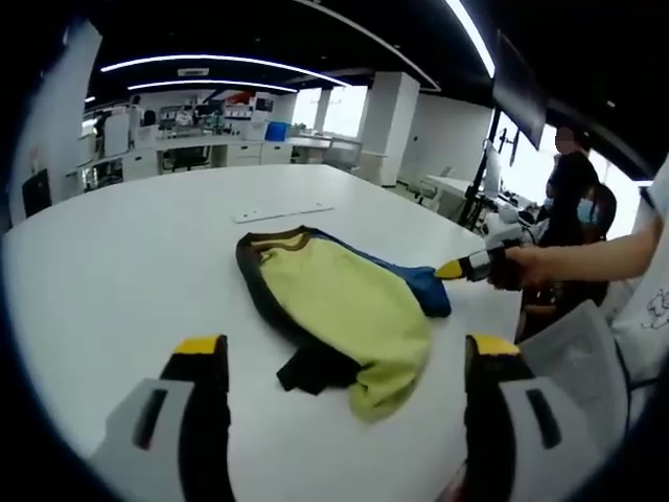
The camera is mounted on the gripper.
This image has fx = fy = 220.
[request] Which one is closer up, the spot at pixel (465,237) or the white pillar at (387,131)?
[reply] the spot at pixel (465,237)
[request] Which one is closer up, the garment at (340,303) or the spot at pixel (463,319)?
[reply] the garment at (340,303)
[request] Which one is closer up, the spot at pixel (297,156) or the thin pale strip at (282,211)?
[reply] the thin pale strip at (282,211)
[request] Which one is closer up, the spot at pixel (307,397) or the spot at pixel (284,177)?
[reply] the spot at pixel (307,397)
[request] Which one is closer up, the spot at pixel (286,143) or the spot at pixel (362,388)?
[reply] the spot at pixel (362,388)
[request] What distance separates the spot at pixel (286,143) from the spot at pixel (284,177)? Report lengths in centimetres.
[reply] 185.3 centimetres
